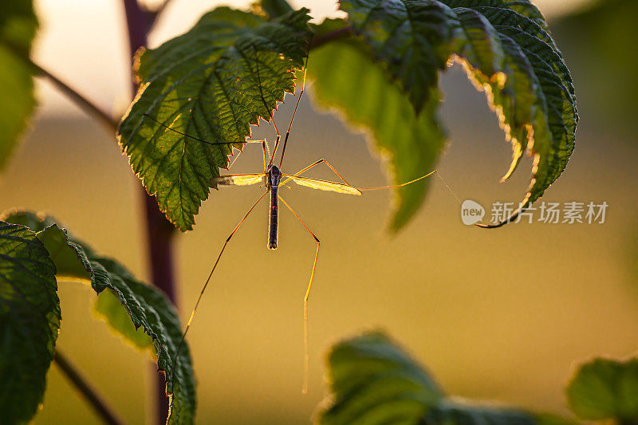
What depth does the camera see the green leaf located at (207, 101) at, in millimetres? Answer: Roughly 145 millimeters from the viewpoint.
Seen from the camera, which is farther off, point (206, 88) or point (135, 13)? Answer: Point (135, 13) sits farther back.
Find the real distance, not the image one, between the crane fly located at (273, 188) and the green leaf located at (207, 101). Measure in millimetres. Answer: About 65 millimeters, straight-line.
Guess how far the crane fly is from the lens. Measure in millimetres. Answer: Somewhere near 208 millimeters.
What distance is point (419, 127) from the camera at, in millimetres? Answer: Around 196 millimeters.
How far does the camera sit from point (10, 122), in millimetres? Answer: Close to 218 millimeters.
